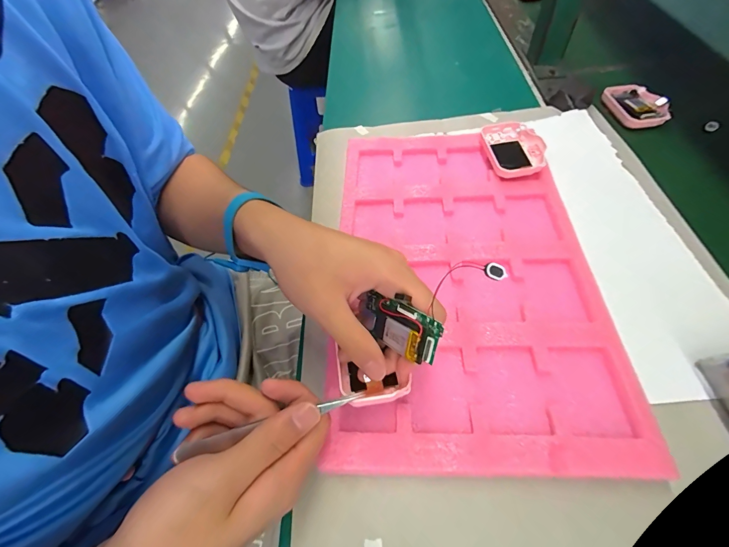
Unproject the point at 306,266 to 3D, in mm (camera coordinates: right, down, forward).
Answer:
(-39, -5, 233)

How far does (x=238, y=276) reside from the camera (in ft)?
1.65

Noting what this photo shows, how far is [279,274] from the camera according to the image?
0.25m

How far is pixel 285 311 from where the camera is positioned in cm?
48.4

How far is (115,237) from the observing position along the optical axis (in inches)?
10.26

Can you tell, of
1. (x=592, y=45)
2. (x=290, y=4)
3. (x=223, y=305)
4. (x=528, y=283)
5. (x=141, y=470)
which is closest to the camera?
(x=528, y=283)

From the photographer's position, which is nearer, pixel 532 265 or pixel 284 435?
pixel 284 435

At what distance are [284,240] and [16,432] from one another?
0.600 feet

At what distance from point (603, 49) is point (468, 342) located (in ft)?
2.00

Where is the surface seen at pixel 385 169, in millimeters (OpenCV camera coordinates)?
(25, -126, 419)

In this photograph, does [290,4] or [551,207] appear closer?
[551,207]

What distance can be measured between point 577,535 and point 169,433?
1.180ft

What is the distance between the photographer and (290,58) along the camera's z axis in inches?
40.30

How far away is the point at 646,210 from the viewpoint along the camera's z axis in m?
0.36

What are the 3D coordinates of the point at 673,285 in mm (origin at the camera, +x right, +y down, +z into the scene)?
(290, 11, 323)

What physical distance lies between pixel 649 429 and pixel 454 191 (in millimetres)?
262

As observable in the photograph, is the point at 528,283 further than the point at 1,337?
Yes

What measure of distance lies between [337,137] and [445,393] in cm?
36.5

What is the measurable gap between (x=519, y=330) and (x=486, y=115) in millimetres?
326

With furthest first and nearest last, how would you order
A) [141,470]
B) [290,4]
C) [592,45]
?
[290,4] → [592,45] → [141,470]

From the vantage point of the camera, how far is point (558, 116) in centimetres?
44.8

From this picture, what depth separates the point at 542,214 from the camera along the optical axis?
354mm

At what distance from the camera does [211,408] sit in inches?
8.89
